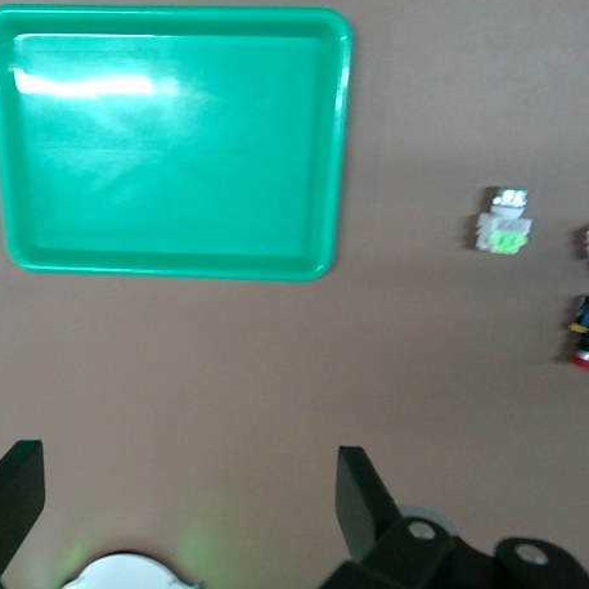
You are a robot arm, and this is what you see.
**Question:** How far must the end effector travel sideways and vertically to aim directly at the green tray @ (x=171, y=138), in cm?
**Answer:** left: 4.1, up: 17.9

**Question:** Can you tell how far the green tray is from the camera, in cm?
**Answer:** 49.6

